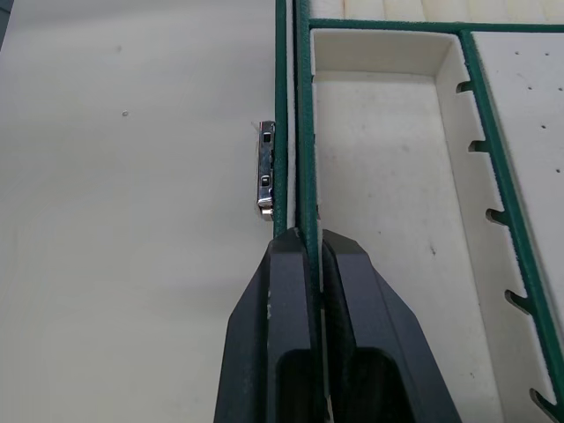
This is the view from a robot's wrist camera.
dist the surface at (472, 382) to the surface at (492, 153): 3in.
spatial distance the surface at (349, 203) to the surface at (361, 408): 3in.
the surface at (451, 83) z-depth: 5in.
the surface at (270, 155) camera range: 5in.
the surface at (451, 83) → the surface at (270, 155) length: 3in.
